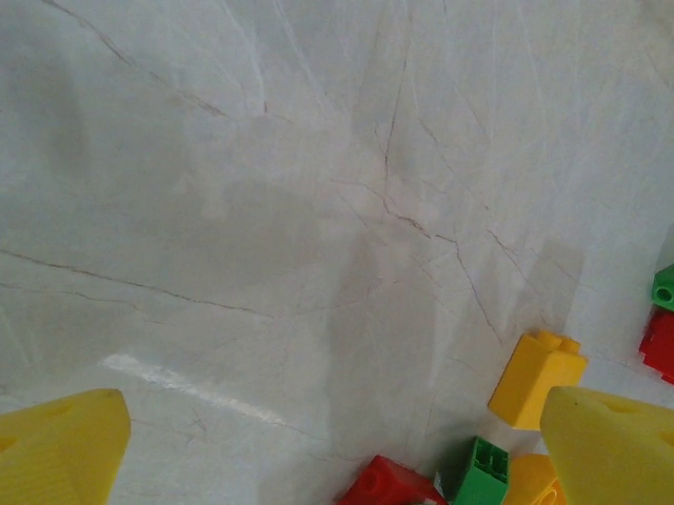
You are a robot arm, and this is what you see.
**Question:** If a printer prints this photo starting from its bottom edge, which of the green lego @ x=480, y=483 or the orange lego @ x=546, y=360 gets printed first?
A) the orange lego
B) the green lego
**Answer:** B

**Question:** After turning the picture upside down, would the green lego @ x=480, y=483 end up nearer the bottom edge than the orange lego @ x=546, y=360?
A) yes
B) no
**Answer:** B

